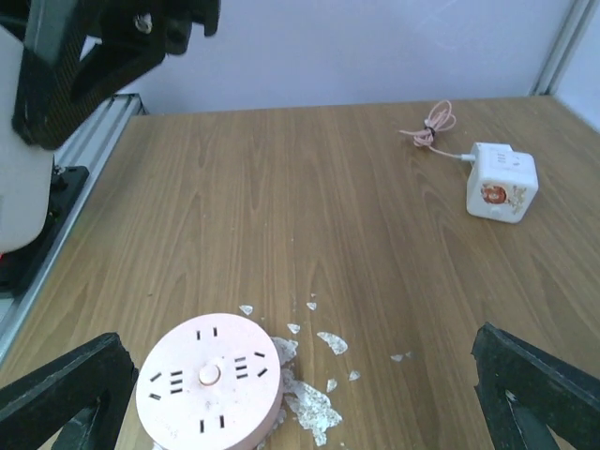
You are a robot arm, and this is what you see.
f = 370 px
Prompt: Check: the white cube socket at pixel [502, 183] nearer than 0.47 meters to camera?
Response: yes

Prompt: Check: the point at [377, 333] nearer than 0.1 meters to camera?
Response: no

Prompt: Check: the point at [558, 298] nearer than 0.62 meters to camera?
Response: yes

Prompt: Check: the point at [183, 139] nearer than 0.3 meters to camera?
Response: no

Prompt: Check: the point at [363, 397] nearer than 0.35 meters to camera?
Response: yes

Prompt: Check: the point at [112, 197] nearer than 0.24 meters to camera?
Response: no

